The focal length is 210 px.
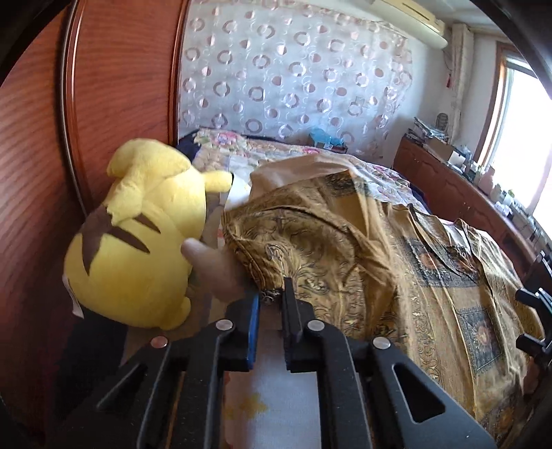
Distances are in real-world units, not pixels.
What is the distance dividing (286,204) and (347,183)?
9.5cm

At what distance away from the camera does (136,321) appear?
0.895ft

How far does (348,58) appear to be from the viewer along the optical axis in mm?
1333

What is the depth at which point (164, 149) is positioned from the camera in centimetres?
33.4

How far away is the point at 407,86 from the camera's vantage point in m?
1.418

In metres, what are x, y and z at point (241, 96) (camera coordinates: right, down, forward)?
(-0.259, -1.198, 1.585)

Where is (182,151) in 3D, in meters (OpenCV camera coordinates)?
(-0.393, -0.362, 0.840)

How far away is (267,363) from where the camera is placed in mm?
134

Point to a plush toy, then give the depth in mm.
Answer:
(137, 235), 280 mm

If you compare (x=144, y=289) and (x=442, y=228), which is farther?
(x=442, y=228)

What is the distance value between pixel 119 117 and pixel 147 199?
0.466m

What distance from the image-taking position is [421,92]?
143.8cm

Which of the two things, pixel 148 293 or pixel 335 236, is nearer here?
pixel 335 236

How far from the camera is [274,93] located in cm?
158.4

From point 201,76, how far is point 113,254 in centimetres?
187.6

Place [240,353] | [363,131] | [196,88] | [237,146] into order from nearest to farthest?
1. [240,353]
2. [237,146]
3. [196,88]
4. [363,131]

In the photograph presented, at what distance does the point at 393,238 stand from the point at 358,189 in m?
0.087

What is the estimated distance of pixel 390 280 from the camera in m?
0.164

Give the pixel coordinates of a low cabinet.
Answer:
(459, 187)
